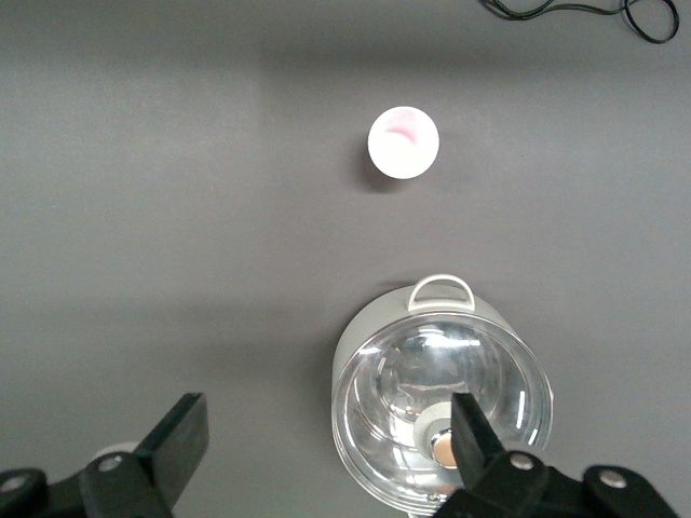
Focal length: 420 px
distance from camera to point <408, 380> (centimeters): 56.2
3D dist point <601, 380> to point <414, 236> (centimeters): 33.9
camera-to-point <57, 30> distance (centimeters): 51.4
